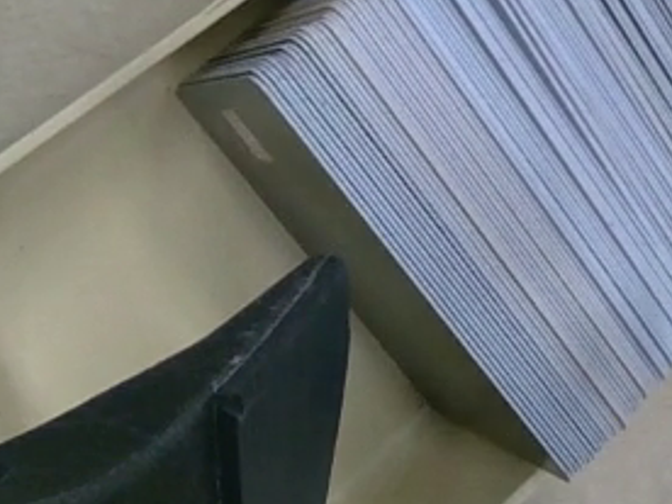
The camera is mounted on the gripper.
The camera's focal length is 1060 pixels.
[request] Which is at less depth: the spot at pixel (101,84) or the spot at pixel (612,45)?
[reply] The spot at pixel (612,45) is nearer.
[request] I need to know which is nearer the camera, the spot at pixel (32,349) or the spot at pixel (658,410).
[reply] I'd say the spot at pixel (32,349).
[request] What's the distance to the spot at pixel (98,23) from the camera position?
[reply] Looks like 201 mm.
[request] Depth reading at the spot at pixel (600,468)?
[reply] I'd estimate 243 mm.
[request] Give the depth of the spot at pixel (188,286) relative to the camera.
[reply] 213 mm or so.
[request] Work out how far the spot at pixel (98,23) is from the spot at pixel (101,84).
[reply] It's about 12 mm.
